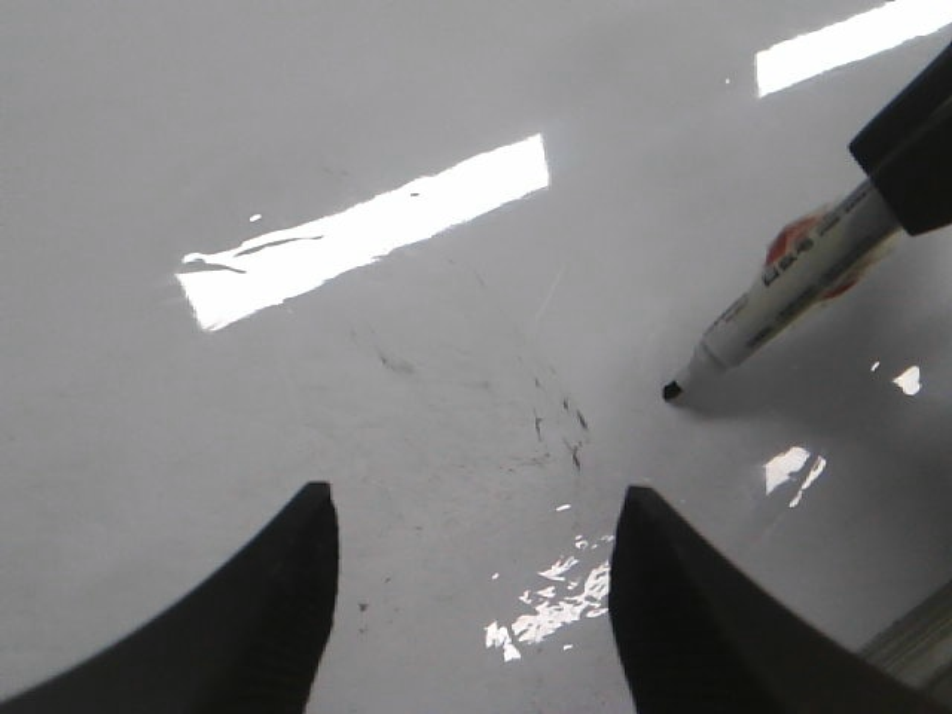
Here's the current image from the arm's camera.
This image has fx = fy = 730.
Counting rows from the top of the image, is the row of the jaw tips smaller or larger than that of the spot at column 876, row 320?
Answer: larger
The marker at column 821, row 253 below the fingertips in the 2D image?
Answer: no
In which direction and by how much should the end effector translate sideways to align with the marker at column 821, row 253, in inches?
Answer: right: 3.9 in
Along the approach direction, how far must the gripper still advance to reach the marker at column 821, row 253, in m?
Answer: 0.104 m
